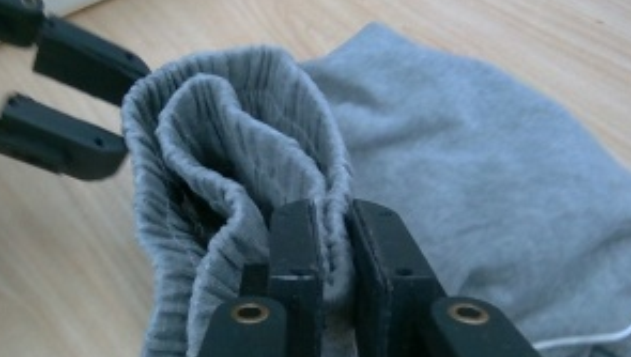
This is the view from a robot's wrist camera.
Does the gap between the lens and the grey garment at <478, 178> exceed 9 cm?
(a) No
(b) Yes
b
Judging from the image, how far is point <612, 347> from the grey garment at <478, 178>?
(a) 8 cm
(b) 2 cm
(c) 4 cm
a
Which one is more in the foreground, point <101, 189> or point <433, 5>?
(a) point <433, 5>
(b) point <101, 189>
b
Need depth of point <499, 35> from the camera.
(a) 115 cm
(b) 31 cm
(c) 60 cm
b
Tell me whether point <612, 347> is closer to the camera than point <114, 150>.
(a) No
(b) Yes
a
